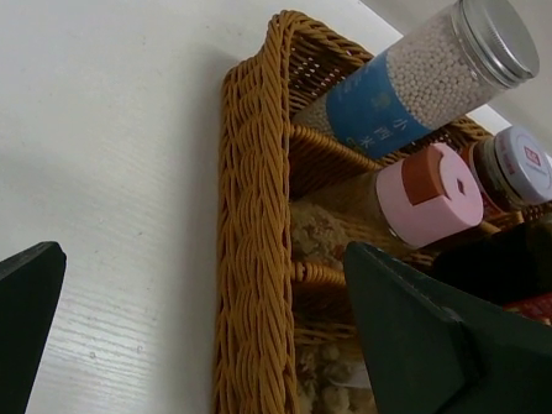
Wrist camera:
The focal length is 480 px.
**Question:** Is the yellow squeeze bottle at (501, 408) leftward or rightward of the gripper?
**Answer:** I can't answer that: there isn't a yellow squeeze bottle in the photo.

